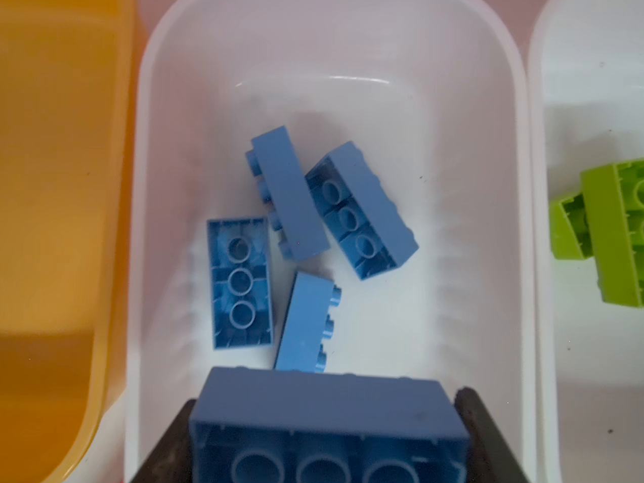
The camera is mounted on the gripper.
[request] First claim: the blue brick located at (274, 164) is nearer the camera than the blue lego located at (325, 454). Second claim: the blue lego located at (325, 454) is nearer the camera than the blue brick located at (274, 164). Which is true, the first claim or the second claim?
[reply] The second claim.
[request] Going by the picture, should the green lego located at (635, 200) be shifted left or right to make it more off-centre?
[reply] Right.
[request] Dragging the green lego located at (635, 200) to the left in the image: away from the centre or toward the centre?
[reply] Toward the centre.
